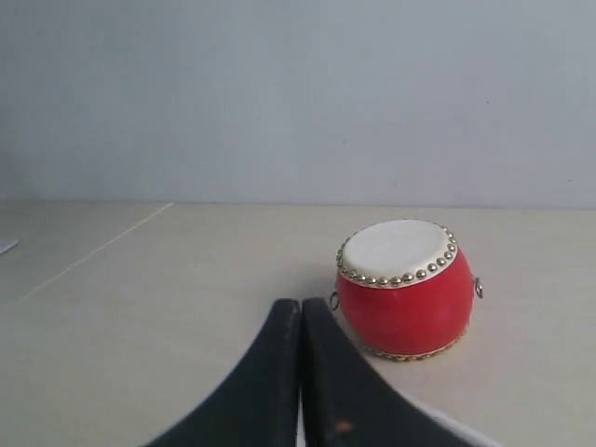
Edge to edge, how wide is the drum (centimeters)? Digits only. 13.7
So how far away from us is the drum in this picture (centimeters)? Digits only. 42.8
